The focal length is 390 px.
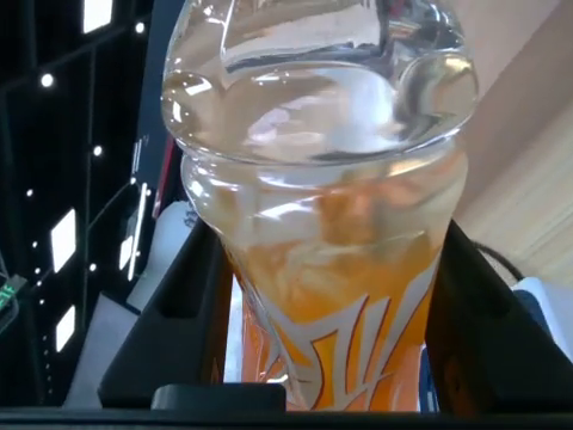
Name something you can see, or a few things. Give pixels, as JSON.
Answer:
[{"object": "bottle", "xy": [324, 239]}]

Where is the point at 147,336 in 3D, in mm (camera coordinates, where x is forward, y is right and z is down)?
(78, -28, 24)

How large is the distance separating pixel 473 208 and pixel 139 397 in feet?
1.18

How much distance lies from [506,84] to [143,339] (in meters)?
0.43

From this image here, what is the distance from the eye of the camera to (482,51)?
0.40 m

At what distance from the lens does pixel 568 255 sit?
0.798ft

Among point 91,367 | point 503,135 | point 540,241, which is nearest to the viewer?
point 540,241

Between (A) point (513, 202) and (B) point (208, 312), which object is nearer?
(B) point (208, 312)

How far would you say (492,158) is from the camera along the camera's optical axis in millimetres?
363

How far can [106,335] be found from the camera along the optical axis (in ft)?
2.46

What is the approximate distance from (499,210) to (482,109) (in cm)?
14.5

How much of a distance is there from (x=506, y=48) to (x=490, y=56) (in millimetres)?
16

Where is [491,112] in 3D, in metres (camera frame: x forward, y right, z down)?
(0.397, 0.209, -0.104)

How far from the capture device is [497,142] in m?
0.37

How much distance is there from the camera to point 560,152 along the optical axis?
0.930 feet

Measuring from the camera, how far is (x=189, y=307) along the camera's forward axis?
0.285 feet

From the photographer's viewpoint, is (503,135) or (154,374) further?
(503,135)

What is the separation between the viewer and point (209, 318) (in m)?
0.08
